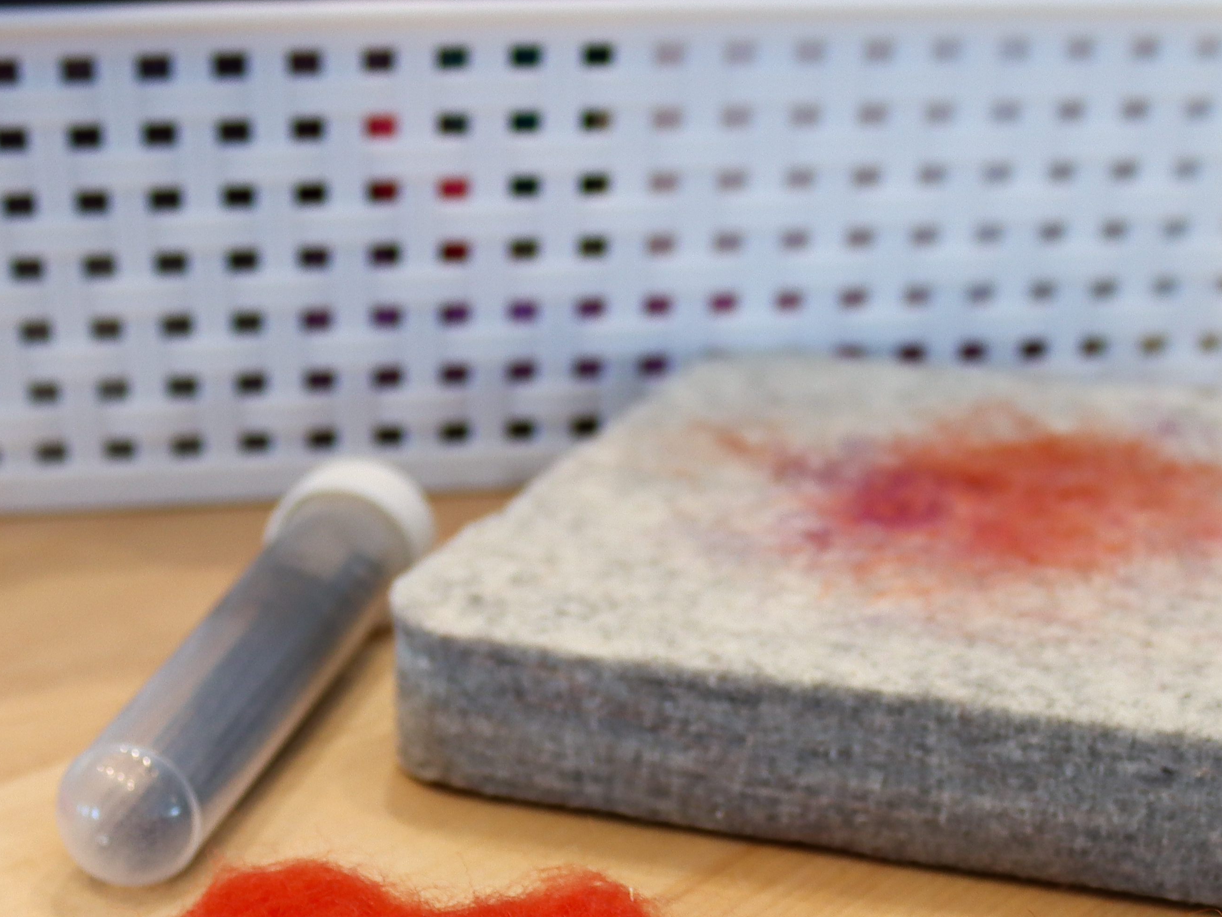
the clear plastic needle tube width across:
1.8 centimeters
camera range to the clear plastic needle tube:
34.5 centimeters
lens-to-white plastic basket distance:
41.7 centimeters
